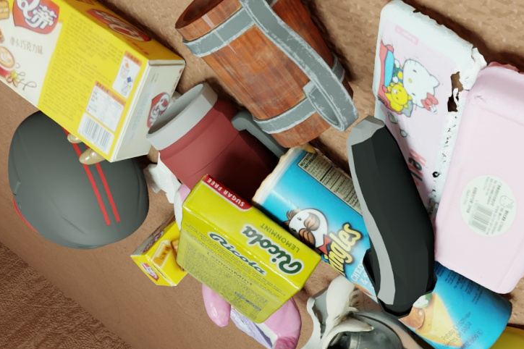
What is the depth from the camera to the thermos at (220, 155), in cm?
64.4
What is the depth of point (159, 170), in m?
0.804
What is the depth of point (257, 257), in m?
0.605
